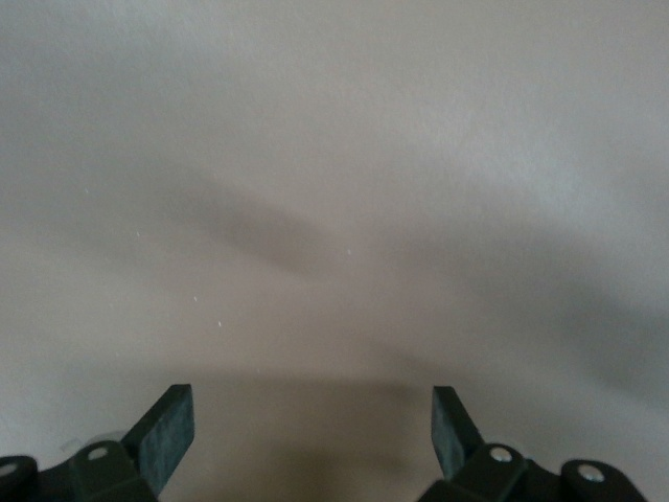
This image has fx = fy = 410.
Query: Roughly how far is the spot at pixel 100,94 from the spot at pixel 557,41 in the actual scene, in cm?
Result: 28.3 cm
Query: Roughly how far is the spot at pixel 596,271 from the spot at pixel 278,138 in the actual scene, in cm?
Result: 24.2 cm
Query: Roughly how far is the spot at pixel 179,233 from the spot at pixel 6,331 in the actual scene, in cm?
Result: 15.7 cm
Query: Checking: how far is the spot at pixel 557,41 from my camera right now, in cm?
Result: 24.4 cm
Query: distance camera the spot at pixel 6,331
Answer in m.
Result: 0.300 m
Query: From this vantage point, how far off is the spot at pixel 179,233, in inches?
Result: 11.0 in
